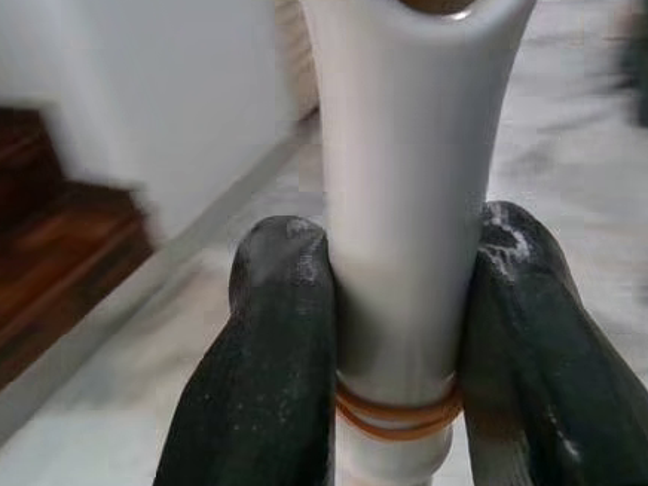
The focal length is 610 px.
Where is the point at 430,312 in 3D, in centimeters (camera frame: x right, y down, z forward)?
(1.4, 0.9, 8.1)

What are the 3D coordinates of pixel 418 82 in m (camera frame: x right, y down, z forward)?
(0.010, -0.017, 0.061)

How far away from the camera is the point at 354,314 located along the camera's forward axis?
8.4 cm

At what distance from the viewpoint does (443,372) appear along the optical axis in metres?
0.091

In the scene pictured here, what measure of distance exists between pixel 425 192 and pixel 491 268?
1.7 centimetres

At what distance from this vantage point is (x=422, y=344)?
85mm

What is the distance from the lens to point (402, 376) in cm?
8.9

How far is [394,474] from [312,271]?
49 mm

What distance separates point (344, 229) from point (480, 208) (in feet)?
0.058

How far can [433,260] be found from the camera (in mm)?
76

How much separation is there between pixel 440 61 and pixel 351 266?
0.030 meters

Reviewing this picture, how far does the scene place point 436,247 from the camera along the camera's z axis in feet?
0.244

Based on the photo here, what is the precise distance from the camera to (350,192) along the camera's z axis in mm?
73

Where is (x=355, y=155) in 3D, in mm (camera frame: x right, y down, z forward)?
(4, -10, 69)

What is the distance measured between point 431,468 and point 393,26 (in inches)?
3.47

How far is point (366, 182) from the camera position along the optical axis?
0.231 ft

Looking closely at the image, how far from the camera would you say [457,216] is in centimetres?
7.3
